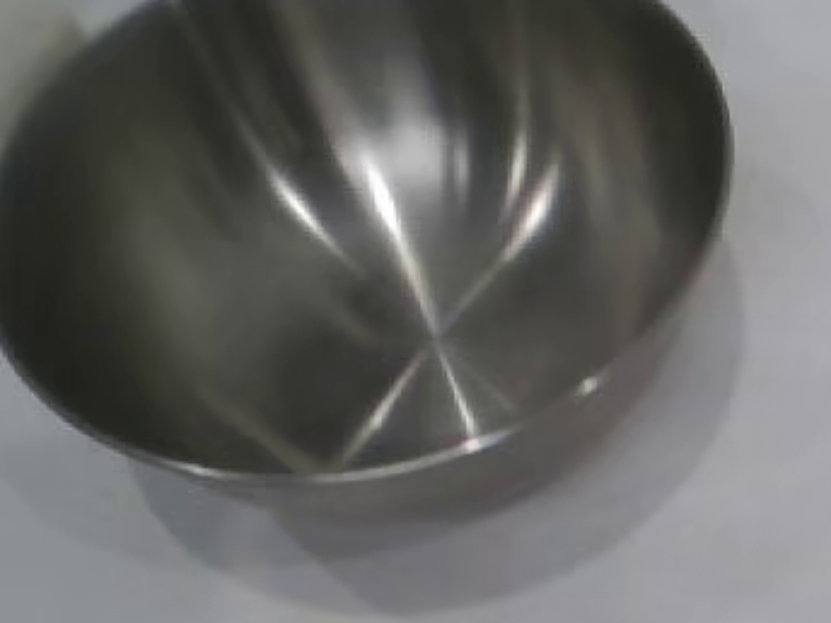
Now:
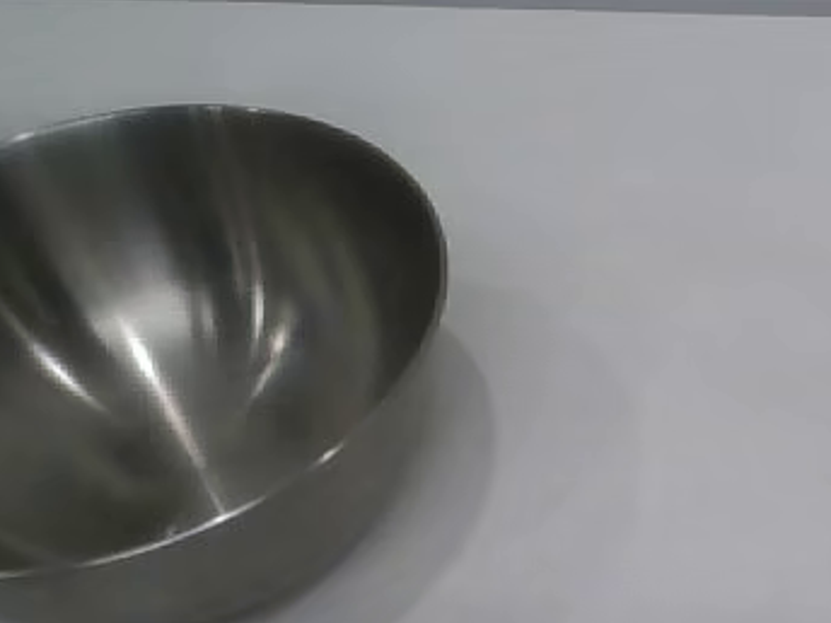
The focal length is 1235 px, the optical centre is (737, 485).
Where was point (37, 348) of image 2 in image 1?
[275, 177]
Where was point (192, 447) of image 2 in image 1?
[427, 307]
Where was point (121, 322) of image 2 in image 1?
[369, 157]
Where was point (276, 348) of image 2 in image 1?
[534, 211]
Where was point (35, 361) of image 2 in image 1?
[271, 190]
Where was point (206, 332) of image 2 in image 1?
[458, 178]
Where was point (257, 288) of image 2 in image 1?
[520, 139]
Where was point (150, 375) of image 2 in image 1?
[391, 219]
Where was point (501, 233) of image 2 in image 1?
[778, 94]
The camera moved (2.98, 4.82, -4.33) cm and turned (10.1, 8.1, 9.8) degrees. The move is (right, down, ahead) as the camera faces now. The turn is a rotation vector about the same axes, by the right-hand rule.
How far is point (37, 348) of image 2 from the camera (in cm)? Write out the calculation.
Match in image 1: (275, 177)
Lens distortion: too large to triangulate
Depth ≈ 42.9 cm
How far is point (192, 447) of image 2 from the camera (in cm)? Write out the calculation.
Match in image 1: (427, 307)
Lens distortion: small
Corrected for the turn = (427, 307) rotated by (-10.1, -8.1, -9.8) degrees = (228, 595)
Shift in y = 595 − 447 = 148 px
Pixels from centre = 595 − 485 = 110 px
Depth = (focal length × move down − pixels from centre × move ahead) ÷ shift = (1235 × 4.82 − 110 × (-4.33)) ÷ 148 = (5952.7 − (-476.3)) ÷ 148 = 6429 ÷ 148 = 43.4 cm
